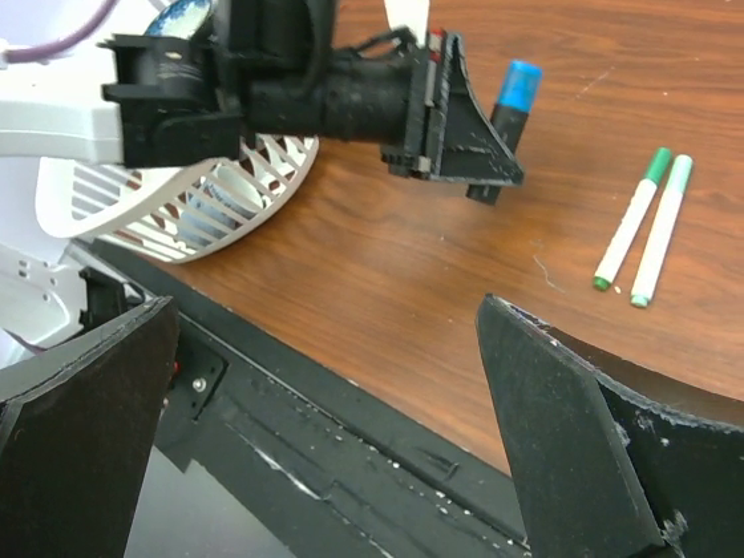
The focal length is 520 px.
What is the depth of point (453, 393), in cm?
42.6
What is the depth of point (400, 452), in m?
0.431
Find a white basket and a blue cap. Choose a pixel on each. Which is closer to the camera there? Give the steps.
White basket: at (81, 206), depth ≈ 60.9 cm
Blue cap: at (518, 93), depth ≈ 37.8 cm
Depths: 37.8 < 60.9
Answer: blue cap
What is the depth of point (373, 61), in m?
0.352
